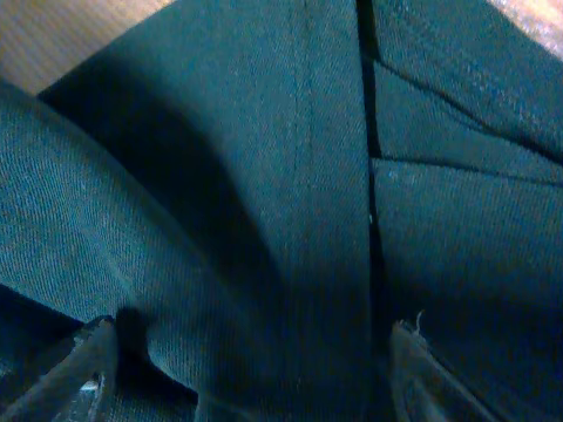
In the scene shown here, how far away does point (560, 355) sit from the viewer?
0.360 ft

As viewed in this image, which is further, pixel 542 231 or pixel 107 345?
pixel 542 231

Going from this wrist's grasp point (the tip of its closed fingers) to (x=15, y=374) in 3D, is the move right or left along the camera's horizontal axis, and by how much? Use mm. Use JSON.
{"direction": "left", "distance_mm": 38}

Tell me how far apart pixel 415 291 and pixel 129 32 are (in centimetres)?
13.2

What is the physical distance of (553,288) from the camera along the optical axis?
4.34 inches

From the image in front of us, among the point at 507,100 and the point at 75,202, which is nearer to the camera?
the point at 75,202

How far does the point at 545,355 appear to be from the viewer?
0.110 metres

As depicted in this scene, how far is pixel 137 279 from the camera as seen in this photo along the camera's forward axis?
0.095m

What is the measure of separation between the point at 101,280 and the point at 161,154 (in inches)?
2.03

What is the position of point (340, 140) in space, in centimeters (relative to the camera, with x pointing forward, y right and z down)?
(11.6, 1.8, -2.1)

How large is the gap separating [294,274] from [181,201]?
46 mm

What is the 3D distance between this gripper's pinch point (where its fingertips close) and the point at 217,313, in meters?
0.014

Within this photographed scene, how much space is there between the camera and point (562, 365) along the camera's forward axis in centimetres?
11.0

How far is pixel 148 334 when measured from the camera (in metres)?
0.094

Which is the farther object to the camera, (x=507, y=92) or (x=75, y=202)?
(x=507, y=92)

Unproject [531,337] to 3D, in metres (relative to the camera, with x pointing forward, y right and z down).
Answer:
(0.111, 0.070, 0.035)

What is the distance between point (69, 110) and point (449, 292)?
145mm

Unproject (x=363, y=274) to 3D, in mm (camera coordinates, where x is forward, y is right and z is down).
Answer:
(111, 23, 18)

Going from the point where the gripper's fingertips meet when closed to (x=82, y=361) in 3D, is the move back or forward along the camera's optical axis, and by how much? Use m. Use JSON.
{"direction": "back", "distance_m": 0.022}

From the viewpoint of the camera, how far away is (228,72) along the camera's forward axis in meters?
0.124

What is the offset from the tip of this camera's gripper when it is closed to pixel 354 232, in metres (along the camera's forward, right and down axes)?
(0.018, 0.028, -0.028)

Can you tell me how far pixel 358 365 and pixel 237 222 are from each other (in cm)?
5.4

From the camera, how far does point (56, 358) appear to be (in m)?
0.067

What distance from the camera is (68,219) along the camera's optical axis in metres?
0.095

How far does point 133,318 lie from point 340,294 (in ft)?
0.186
